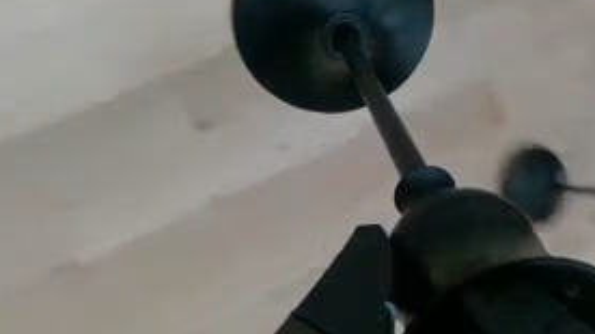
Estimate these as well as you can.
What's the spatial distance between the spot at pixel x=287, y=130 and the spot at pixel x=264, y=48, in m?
Straight line: 0.295 m.
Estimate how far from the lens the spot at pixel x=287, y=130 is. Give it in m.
Around 0.496 m.
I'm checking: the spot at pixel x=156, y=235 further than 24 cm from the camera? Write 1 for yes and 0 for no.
1
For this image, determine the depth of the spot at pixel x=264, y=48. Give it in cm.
Somewhere near 20.1 cm.
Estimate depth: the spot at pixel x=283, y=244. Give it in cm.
50.0 cm from the camera.
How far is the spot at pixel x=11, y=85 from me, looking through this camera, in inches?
Depth: 11.2 in.
